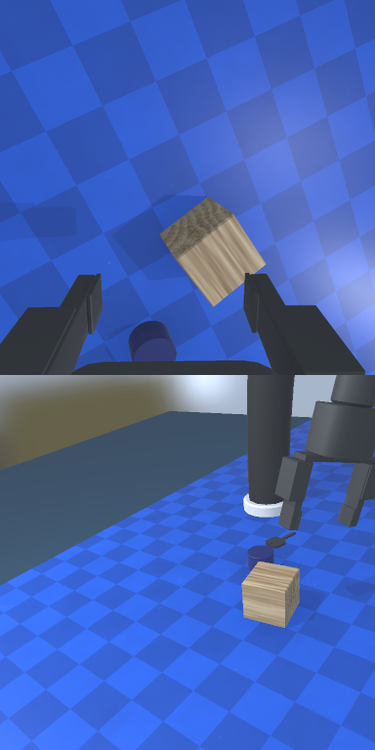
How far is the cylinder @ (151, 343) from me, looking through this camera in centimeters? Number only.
26.8
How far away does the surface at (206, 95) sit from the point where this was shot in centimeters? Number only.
26.3
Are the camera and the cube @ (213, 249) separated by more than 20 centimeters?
Yes.
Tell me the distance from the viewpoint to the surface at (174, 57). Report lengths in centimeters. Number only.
24.9
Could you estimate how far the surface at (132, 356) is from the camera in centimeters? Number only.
26.9
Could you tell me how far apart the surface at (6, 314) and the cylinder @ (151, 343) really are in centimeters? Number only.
11.4
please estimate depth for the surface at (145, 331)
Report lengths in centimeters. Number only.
27.9
